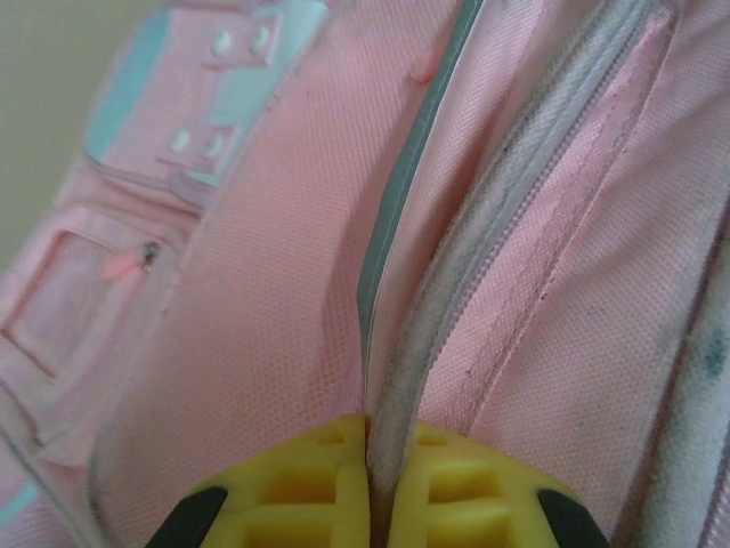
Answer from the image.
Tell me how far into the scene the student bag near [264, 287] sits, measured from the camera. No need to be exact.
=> 16 cm
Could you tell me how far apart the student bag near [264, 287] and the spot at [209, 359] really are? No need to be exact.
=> 3 cm
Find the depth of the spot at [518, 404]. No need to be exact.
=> 10 cm
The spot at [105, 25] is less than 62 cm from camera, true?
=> yes
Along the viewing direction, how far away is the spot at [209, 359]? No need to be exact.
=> 16 cm
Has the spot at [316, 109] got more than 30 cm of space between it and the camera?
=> no
